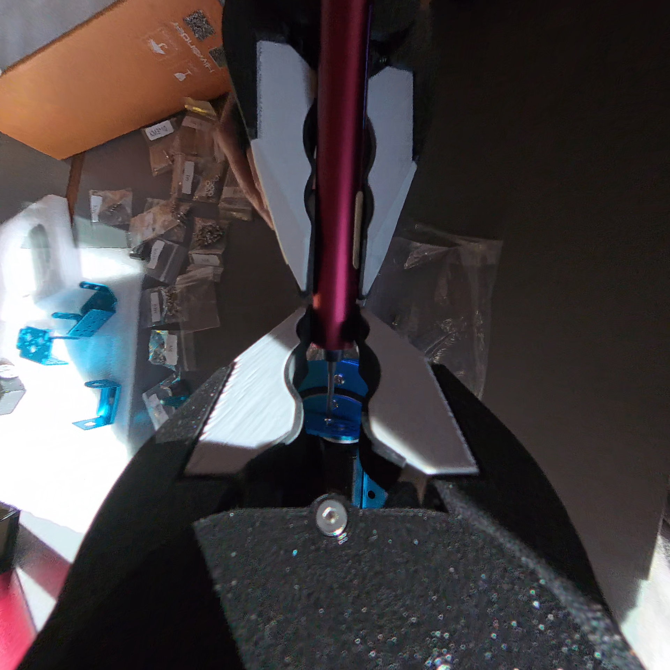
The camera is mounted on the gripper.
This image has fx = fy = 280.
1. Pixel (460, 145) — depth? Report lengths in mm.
214 millimetres
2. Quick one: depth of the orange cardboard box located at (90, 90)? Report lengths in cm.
25.9 centimetres
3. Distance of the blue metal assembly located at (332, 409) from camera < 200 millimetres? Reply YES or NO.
YES
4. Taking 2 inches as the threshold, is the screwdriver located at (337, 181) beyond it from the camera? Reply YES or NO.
YES
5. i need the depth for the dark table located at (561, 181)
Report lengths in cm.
19.4 centimetres
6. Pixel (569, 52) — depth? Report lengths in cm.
19.5 centimetres
